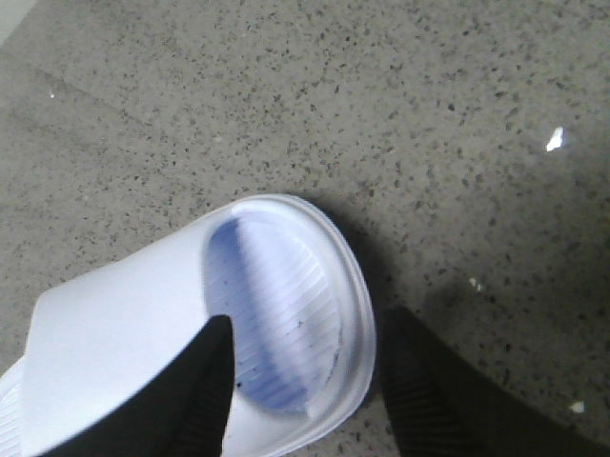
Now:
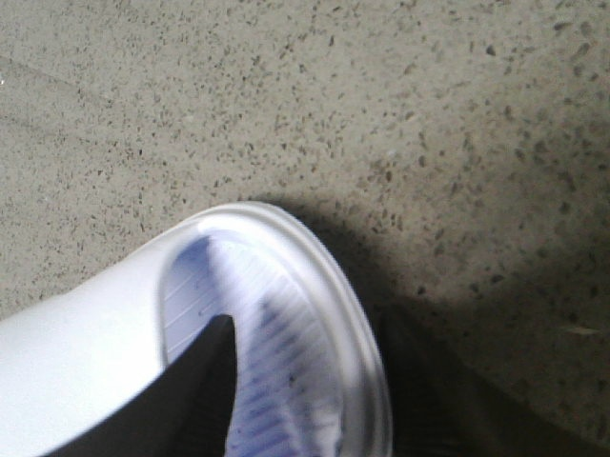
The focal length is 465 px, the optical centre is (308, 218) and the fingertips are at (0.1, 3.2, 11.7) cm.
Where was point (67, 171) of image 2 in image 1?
[106, 175]
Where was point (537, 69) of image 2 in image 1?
[481, 123]
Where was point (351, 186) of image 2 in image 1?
[342, 199]
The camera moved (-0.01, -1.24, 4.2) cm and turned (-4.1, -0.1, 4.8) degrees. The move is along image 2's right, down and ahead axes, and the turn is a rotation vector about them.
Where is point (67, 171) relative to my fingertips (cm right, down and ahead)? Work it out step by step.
Match in image 1: (106, 175)
Lens distortion: small
Without the rotation = (106, 175) rotated by (4.1, 0.1, -4.8) degrees = (101, 158)
Disparity in x = 101 − 67 = 34 px
Pixels from centre = 101 − 308 = -207 px
Depth = (focal length × move right − pixels from centre × move ahead) / disparity = (465 × (-0.01) − (-207) × 4.2) / 34 = (-4.65 − (-869.4)) / 34 = 864.75 / 34 = 25.4 cm
Right of the camera ≈ -13.0 cm
Down from the camera ≈ -2.5 cm
From the fingertips = (right, down, depth) − fingertips = (-13.0, -2.5, 25.4) − (0.1, 3.2, 11.7) = (-13.1, -5.7, 13.7) cm
Between the fingers? no
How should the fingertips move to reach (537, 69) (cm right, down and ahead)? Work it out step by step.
Match in image 1: (481, 123)
Lens distortion: small
Without the rotation = (481, 123) rotated by (4.1, 0.1, -4.8) degrees = (475, 73)
Disparity in x = 475 − 537 = -62 px
Pixels from centre = 475 − 308 = 167 px
Depth = (focal length × move right − pixels from centre × move ahead) / disparity = (465 × (-0.01) − 167 × 4.2) / (-62) = (-4.65 − 701.4) / (-62) = -706.05 / (-62) = 11.4 cm
Right of the camera = (x − centre x) × depth / focal length = (537 − 308) × 11.4 / 465 = 5.6 cm
Down from the camera = (y − centre y) × depth / focal length = (69 − 218) × 11.4 / 465 = -3.7 cm
From the fingertips = (right, down, depth) − fingertips = (5.6, -3.7, 11.4) − (0.1, 3.2, 11.7) = (5.5, -6.9, -0.3) cm
Between the fingers? no
